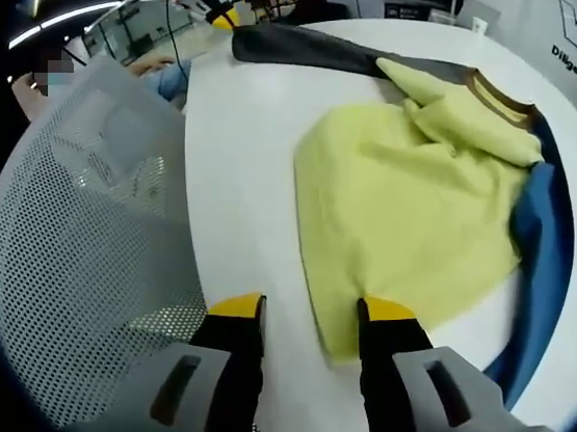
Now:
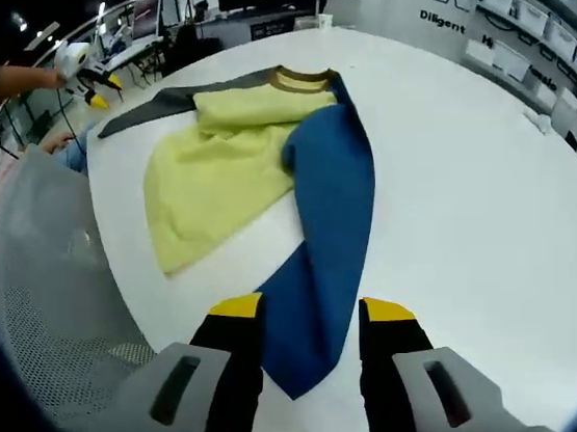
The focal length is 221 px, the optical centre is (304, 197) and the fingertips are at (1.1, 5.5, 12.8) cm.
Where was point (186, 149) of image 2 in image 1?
[383, 139]
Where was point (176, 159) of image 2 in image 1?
[360, 147]
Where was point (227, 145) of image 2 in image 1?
[456, 170]
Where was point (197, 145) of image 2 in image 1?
[403, 145]
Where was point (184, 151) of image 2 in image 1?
[378, 142]
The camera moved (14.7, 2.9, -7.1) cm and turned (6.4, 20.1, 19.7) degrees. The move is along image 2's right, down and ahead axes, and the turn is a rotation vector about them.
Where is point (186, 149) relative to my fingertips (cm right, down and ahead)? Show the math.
Same point in image 1: (383, 139)
Lens distortion: too large to triangulate
Estimated depth ≈ 26.3 cm
Right of the camera ≈ -16.0 cm
Down from the camera ≈ -6.6 cm
From the fingertips = (right, down, depth) - fingertips = (-16.0, -6.6, 26.3) - (1.1, 5.5, 12.8) = (-17.1, -12.1, 13.5) cm
Between the fingers? no
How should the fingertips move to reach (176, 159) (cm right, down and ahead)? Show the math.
Same point in image 1: (360, 147)
Lens distortion: too large to triangulate
Estimated depth ≈ 25.8 cm
Right of the camera ≈ -17.4 cm
Down from the camera ≈ -5.2 cm
From the fingertips = (right, down, depth) - fingertips = (-17.4, -5.2, 25.8) - (1.1, 5.5, 12.8) = (-18.5, -10.7, 13.0) cm
Between the fingers? no
